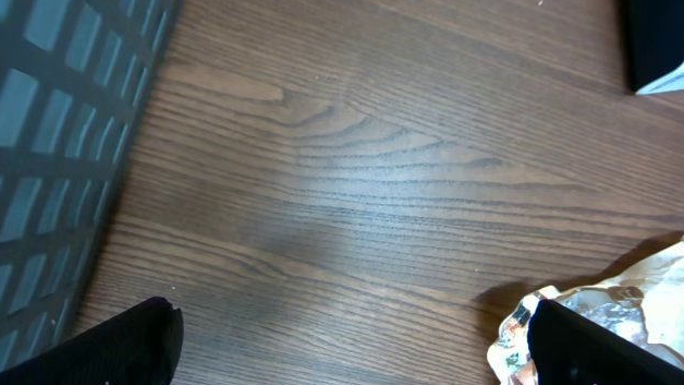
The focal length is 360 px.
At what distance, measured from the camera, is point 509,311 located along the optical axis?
29.4 cm

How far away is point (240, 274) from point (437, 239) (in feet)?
0.518

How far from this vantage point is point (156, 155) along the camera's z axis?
26.2 centimetres

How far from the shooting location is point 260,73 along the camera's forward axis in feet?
0.896

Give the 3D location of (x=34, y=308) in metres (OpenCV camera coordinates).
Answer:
(-0.151, 0.057, 0.173)

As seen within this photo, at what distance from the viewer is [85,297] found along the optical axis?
25.4 cm

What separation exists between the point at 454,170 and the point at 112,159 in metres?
0.243

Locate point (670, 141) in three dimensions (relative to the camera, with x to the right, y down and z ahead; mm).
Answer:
(300, -47, 318)

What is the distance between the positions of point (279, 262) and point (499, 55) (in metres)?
0.250

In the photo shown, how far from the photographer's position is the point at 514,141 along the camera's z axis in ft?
0.980

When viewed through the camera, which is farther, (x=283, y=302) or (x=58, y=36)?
(x=283, y=302)

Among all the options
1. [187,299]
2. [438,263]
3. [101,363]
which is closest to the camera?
[101,363]

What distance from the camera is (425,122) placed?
0.289 metres

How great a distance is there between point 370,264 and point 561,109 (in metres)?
0.214

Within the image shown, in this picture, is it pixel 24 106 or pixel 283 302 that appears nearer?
pixel 24 106

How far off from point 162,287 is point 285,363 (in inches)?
4.29

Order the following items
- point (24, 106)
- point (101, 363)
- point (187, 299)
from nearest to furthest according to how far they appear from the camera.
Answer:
point (101, 363)
point (24, 106)
point (187, 299)

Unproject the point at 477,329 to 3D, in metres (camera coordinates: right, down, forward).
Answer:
(0.113, 0.114, 0.291)

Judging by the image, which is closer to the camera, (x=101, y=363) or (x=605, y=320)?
(x=101, y=363)

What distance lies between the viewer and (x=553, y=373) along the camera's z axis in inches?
3.30

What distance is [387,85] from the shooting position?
28.6 centimetres

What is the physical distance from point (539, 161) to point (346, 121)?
0.170 metres

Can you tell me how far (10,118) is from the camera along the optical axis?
120mm
